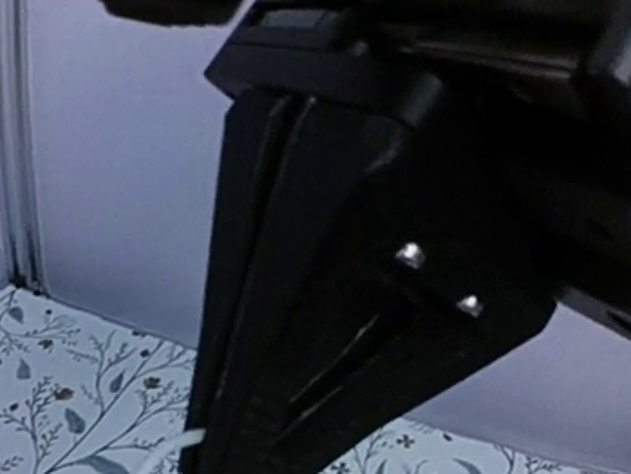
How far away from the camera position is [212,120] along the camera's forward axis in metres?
0.511

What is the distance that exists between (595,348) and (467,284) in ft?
1.398

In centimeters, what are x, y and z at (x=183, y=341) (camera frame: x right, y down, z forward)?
(-13.5, 10.5, 61.3)

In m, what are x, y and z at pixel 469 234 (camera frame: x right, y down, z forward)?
(0.025, -0.001, 0.098)

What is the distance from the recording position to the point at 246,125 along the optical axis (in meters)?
0.113

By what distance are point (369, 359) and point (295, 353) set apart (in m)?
0.021

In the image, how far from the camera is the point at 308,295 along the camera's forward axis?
95 millimetres

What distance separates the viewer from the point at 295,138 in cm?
10.0

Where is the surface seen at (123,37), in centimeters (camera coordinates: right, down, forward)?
(-16.7, -17.9, 51.0)

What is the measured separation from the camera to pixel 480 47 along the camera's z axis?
8.4cm

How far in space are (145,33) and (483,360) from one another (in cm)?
46.6

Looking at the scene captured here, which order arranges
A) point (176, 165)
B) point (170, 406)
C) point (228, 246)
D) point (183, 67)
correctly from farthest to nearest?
point (176, 165) → point (183, 67) → point (170, 406) → point (228, 246)

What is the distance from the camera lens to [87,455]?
0.401m

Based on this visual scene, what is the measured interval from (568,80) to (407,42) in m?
0.030

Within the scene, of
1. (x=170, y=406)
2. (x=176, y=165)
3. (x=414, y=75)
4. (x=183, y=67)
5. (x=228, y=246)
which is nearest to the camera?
(x=414, y=75)

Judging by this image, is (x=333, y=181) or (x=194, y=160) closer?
(x=333, y=181)

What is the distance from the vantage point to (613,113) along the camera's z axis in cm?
7.2

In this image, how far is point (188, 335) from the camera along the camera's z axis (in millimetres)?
608

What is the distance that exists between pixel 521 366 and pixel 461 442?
0.289 feet

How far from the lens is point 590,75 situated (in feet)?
0.228

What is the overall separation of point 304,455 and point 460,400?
0.442 metres

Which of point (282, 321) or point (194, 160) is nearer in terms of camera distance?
point (282, 321)

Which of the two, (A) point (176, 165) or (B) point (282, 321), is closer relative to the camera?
(B) point (282, 321)
